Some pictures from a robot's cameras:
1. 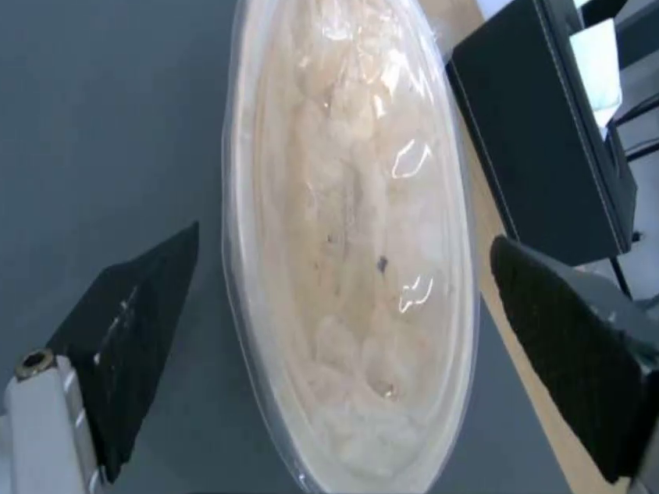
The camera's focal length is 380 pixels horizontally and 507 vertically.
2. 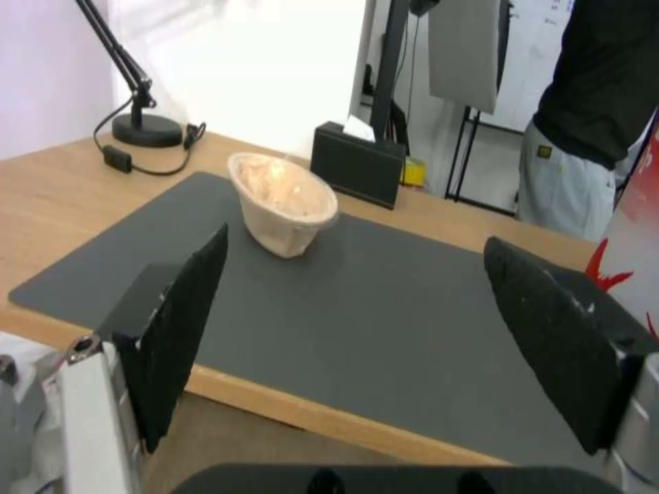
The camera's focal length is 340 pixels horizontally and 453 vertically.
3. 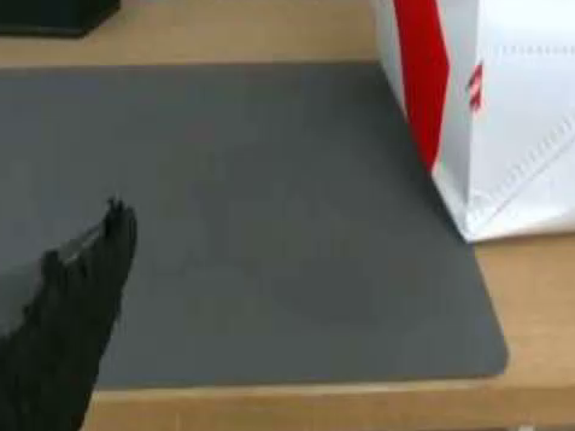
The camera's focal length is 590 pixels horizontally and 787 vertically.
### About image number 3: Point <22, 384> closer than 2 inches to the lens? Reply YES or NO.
NO.

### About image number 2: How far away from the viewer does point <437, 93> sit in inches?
Close to 85.7 inches.

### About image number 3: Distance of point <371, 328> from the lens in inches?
Its depth is about 13.2 inches.

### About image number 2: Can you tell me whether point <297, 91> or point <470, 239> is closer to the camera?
Point <470, 239> is nearer.

